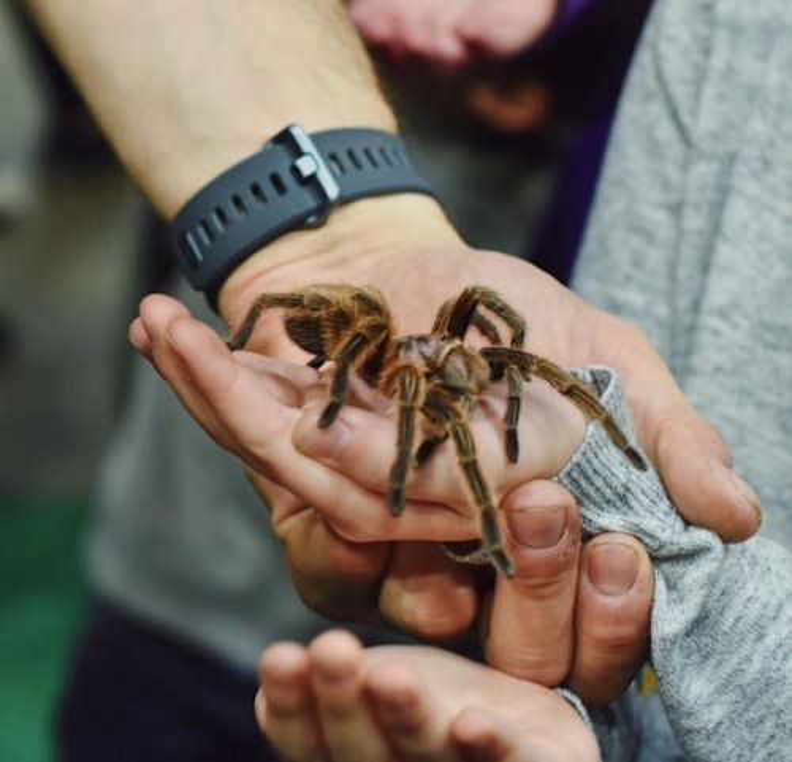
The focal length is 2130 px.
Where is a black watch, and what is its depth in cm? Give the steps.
Pixel: (284, 195)
Edges: (173, 246), (401, 141)
Size in the image = sqrt((401 - 173)**2 + (246 - 141)**2) = 251 px
Actual size ~ 6.3 cm
Depth = focal length * actual size / size in the image = 2130 * 6.3 / 251 = 53.5 cm
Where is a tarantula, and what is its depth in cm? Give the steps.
Pixel: (426, 374)
Edges: (262, 295), (642, 466)
Size in the image = sqrt((642 - 262)**2 + (466 - 295)**2) = 417 px
Actual size ~ 9.4 cm
Depth = focal length * actual size / size in the image = 2130 * 9.4 / 417 = 48.0 cm
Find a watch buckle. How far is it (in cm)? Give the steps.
Pixel: (311, 171)
Edges: (292, 124), (328, 214)
Size in the image = sqrt((328 - 292)**2 + (214 - 124)**2) = 97 px
Actual size ~ 2.5 cm
Depth = focal length * actual size / size in the image = 2130 * 2.5 / 97 = 54.9 cm
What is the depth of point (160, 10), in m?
0.567
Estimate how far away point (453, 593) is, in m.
0.482
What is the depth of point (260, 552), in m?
0.709
